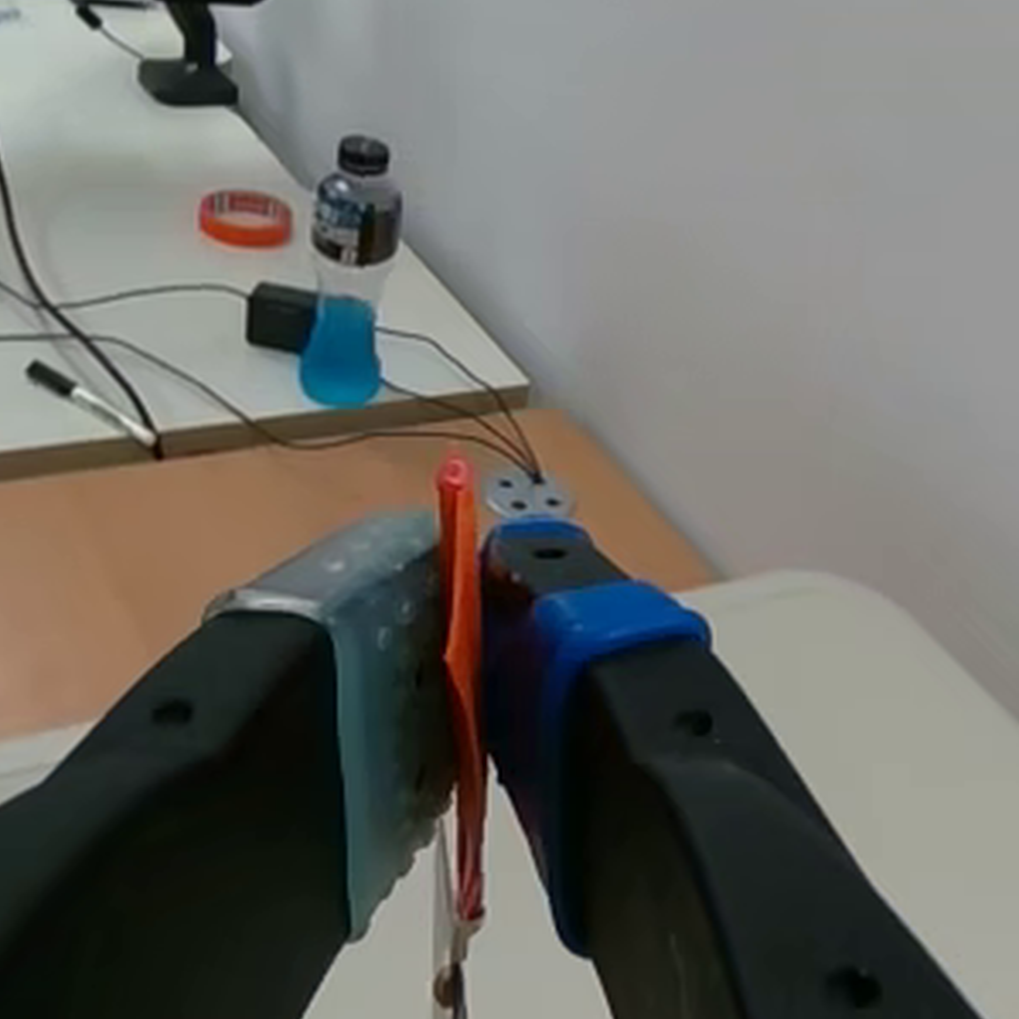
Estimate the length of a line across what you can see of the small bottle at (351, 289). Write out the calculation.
Actual span ≈ 22.2 cm
Edges: (341, 402), (365, 137)
Span in the image = √((365 − 341)² + (402 − 137)²) = 266 px
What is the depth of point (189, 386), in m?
1.09
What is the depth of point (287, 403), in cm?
110.1
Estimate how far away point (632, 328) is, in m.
1.08
